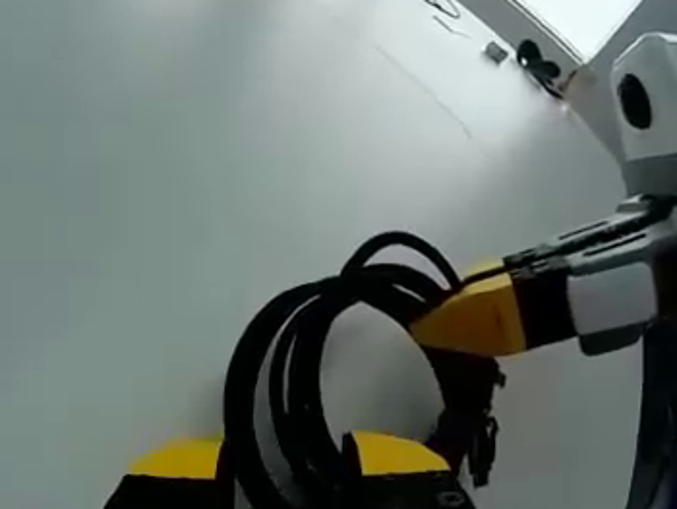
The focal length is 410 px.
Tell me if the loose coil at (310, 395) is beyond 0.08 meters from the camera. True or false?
True
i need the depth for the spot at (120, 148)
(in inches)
6.6
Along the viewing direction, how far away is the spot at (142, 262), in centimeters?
14.5
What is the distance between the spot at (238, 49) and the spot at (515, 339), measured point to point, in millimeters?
266
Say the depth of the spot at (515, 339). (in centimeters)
13.7
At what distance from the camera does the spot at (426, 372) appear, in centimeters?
19.1
